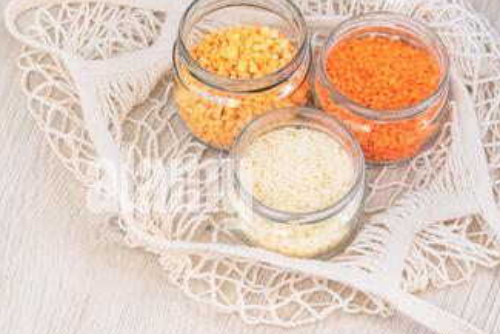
Depth estimate for the jar with white rice at (x=296, y=183), please. Measure in inches. A rough figure will do. Just the number. Answer: 36
Give me the width of the glass jar rim at (x=308, y=123), please. Measure in inches. A rough figure will do. Just the number. Answer: 3
the jar with white rice at (x=296, y=183), width
Measure in inches. A rough figure will do. Just the number. Answer: 3
